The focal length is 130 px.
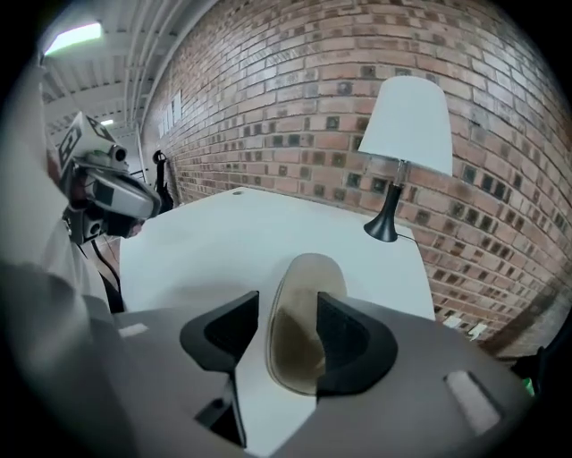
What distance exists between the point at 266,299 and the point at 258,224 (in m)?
0.219

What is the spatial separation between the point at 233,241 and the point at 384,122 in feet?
1.300

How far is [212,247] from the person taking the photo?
278mm

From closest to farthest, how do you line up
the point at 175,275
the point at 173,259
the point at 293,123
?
the point at 175,275
the point at 173,259
the point at 293,123

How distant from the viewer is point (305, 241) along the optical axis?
0.303 m

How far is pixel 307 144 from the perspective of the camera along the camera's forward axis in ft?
1.454

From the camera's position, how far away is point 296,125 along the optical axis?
0.430m

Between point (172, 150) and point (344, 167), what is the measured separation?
6.116 ft

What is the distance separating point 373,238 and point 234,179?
75.0 centimetres

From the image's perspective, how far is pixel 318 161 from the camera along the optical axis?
448mm

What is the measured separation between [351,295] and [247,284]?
166 millimetres

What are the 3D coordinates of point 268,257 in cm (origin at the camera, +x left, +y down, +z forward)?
(3.7, 5.9, 25.9)

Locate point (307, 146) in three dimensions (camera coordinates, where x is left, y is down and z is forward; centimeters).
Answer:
(-7.3, -29.2, 44.4)

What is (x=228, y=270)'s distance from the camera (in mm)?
226

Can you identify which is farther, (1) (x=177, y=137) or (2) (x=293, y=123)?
(1) (x=177, y=137)

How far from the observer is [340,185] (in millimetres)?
443

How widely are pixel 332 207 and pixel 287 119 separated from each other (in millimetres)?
378

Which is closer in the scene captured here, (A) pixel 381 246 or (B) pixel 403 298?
(B) pixel 403 298

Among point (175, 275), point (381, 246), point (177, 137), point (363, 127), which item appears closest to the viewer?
point (175, 275)

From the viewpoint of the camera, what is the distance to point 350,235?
32.6 centimetres

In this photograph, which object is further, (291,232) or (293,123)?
(293,123)

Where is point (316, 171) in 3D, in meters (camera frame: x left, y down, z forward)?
(-0.106, -0.204, 0.467)

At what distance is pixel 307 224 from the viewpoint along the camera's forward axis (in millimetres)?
368
